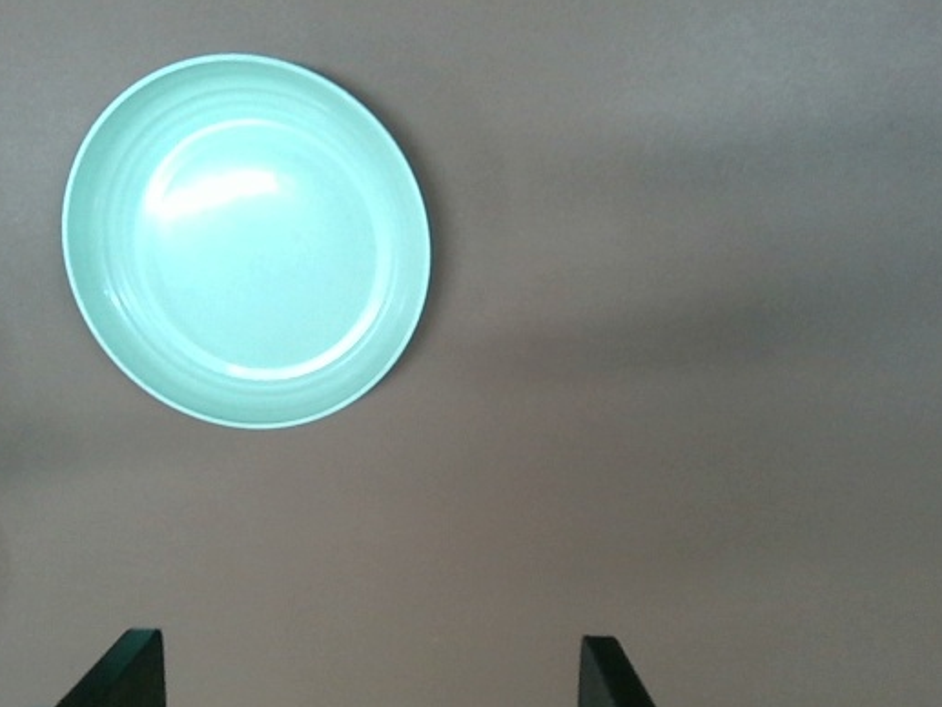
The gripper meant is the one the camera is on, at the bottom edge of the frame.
L/R of the plate at (248,237) w.r.t. gripper - left
measured depth of the plate at (248,237) - 400 millimeters
